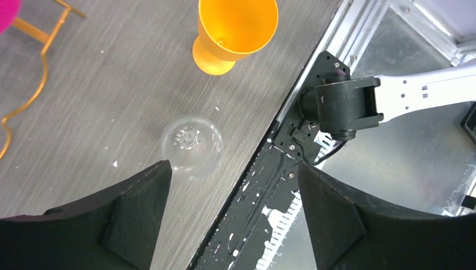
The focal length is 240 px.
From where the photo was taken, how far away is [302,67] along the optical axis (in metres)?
0.444

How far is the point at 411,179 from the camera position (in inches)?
20.70

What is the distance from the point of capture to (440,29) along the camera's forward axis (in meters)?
0.505

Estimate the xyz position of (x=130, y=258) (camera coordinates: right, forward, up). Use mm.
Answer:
(-42, 93, -47)

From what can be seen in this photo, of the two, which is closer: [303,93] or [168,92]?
[168,92]

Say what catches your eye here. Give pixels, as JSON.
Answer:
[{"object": "wine glass rack", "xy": [34, 31]}]

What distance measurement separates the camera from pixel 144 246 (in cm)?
10.7

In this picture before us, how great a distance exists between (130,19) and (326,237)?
1.316ft

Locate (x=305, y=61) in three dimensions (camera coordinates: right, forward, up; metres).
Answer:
(0.123, 0.444, 0.136)

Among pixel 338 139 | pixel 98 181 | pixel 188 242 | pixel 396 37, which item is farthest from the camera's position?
pixel 396 37

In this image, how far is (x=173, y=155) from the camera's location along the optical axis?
0.399 m

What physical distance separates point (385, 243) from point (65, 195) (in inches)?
17.20

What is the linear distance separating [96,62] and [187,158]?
7.90 inches

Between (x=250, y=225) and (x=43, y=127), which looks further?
(x=250, y=225)

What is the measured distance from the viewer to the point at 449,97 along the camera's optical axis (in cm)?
31.5

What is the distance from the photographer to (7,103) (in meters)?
0.341

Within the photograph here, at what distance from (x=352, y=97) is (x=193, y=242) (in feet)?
1.134

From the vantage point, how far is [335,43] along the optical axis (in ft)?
1.488
